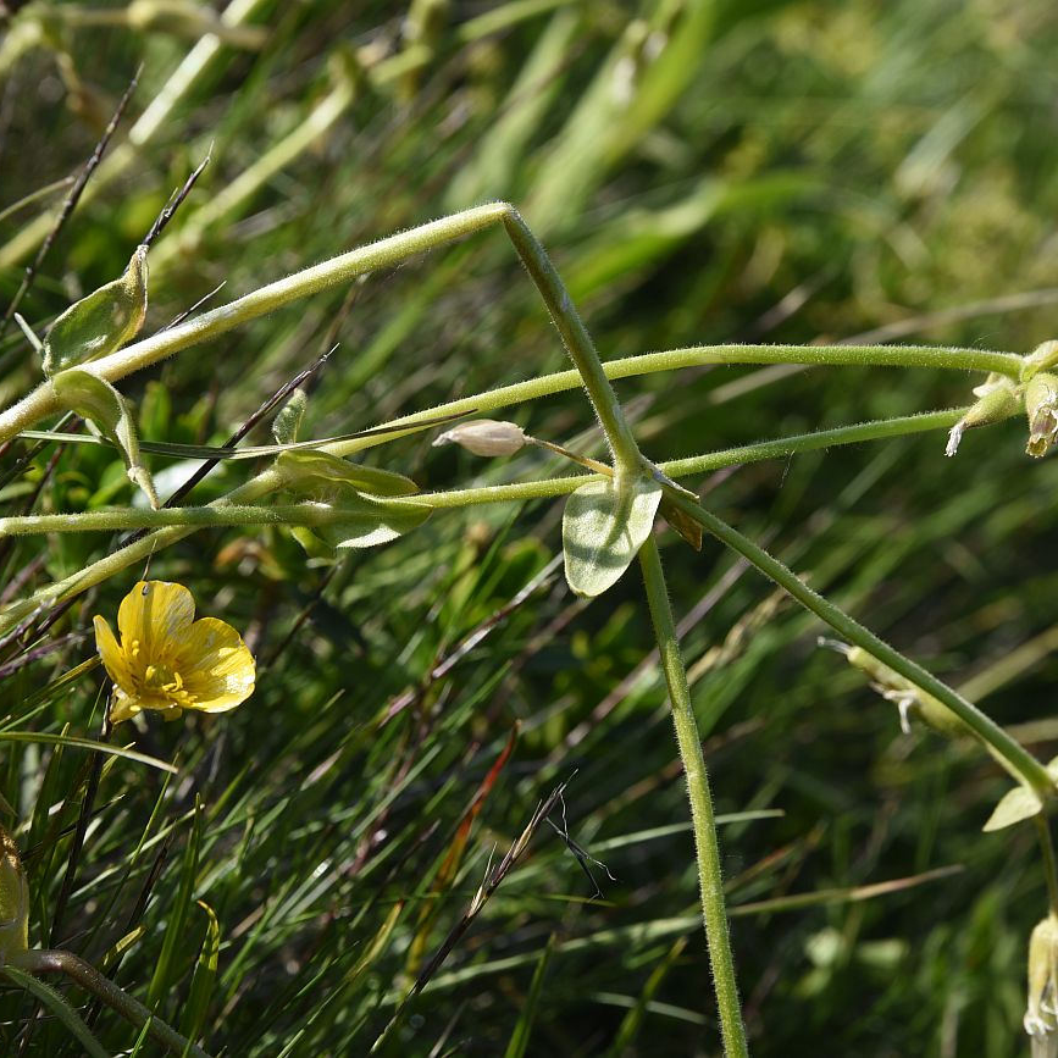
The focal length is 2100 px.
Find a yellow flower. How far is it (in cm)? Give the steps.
Pixel: (172, 655)
Endpoints: (95, 620), (253, 692)
Size in pixels = √((253 − 95)² + (692 − 620)²) = 174 px
True size ≈ 1.4 cm
Depth = focal length × true size ÷ size in pixels = 2100 × 1.4 ÷ 174 = 16.9 cm
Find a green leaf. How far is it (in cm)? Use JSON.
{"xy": [4, 890], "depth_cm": 16.4}
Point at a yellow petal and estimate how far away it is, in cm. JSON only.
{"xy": [215, 665], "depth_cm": 17.6}
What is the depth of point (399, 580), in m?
0.231
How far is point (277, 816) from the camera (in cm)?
19.6
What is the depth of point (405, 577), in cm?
23.1
